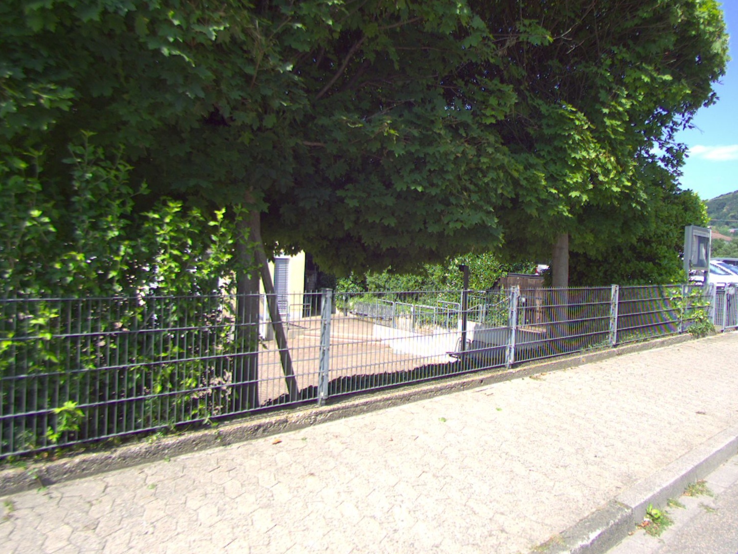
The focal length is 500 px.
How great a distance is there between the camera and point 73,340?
3054 mm

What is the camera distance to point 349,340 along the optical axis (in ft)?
59.1

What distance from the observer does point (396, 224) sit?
4.84 metres

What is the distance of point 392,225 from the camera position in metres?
4.79

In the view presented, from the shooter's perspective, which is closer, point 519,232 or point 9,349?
point 9,349

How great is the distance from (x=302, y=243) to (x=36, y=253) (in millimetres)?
2752

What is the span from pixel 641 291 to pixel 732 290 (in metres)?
2.92

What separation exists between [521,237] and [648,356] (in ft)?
8.22

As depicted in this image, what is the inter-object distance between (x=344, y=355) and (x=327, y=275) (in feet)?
30.4

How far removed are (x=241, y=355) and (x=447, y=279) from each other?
8.00 meters

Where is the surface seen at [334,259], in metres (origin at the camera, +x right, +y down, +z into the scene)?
(-0.44, -0.22, 6.46)

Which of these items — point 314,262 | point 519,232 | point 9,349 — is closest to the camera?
point 9,349

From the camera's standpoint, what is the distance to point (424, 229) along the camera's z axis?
511 centimetres

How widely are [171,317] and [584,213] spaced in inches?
245

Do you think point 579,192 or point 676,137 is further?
point 676,137

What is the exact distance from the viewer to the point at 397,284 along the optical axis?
2080cm

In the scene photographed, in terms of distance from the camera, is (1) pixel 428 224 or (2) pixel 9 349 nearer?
(2) pixel 9 349

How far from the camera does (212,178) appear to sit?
389cm

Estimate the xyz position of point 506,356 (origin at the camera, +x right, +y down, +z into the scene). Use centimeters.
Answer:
(374, 207, 1357)

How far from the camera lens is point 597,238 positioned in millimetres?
7798

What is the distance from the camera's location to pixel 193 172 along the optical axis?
3.71 metres

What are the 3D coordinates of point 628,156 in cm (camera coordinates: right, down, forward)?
(410, -184, 771)

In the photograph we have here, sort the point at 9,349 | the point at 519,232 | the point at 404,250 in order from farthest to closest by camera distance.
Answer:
1. the point at 519,232
2. the point at 404,250
3. the point at 9,349
